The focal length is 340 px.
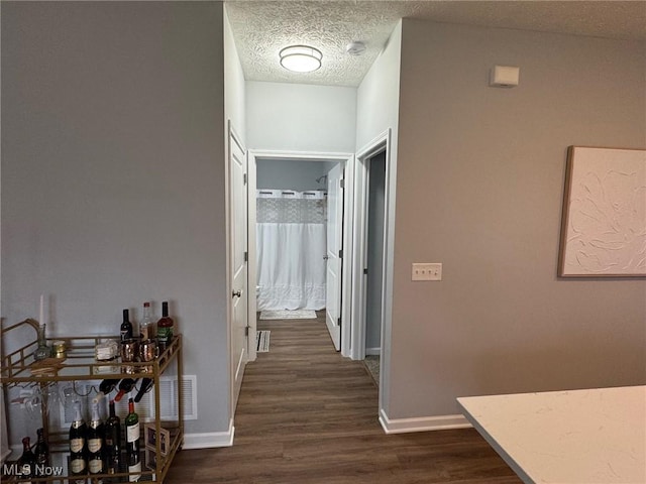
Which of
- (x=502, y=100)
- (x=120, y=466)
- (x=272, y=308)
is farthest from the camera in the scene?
(x=272, y=308)

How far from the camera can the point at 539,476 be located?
0.84m

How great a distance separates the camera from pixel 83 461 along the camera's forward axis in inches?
67.2

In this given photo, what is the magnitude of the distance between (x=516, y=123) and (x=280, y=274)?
364cm

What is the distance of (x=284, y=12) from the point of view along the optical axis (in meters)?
1.98

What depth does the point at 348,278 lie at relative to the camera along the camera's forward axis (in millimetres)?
3365

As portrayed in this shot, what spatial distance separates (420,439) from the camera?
7.23 feet

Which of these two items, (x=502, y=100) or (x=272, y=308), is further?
(x=272, y=308)

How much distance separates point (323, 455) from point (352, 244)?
178cm

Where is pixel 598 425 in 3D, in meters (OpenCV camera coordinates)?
(0.85, 0.57, 1.04)

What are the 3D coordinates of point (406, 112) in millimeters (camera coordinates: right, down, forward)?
(513, -799, 2076)

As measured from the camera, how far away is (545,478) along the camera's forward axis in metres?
0.83

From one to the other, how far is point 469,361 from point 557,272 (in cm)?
85

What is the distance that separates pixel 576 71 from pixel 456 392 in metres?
2.27

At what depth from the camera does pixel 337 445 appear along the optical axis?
2.13 meters

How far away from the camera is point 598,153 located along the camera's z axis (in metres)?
2.22

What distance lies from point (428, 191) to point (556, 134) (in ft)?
3.11

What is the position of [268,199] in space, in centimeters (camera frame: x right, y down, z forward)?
(-78, -62, 490)

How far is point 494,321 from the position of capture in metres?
2.28

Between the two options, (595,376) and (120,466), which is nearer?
(120,466)

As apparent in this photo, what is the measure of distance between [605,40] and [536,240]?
1.38 meters

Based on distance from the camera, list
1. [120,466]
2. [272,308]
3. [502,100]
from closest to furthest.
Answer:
[120,466], [502,100], [272,308]

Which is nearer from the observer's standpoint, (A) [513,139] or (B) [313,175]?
(A) [513,139]
